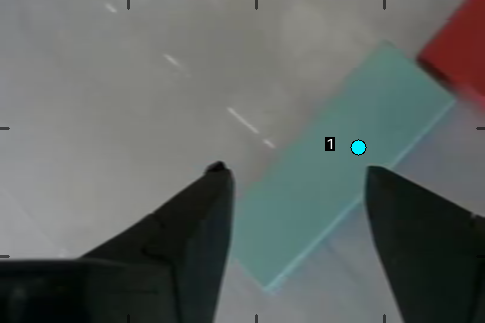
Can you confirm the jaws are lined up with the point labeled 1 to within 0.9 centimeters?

no

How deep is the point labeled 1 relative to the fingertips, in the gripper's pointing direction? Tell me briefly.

Around 1.6 centimeters to go.

